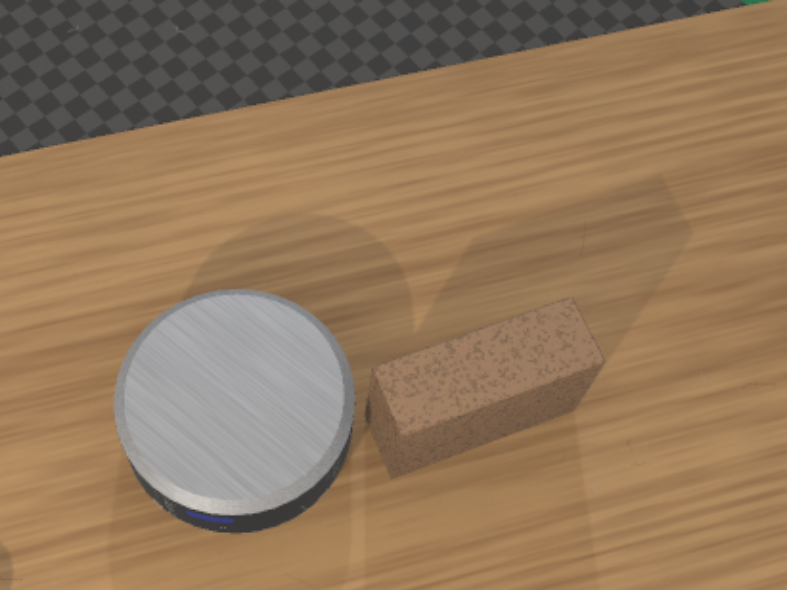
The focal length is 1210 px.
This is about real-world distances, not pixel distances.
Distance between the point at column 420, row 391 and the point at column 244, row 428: 0.063 m
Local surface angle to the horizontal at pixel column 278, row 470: 0°
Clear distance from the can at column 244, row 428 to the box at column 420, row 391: 0.005 m
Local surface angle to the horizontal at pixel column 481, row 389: 0°
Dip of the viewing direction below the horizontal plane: 65°
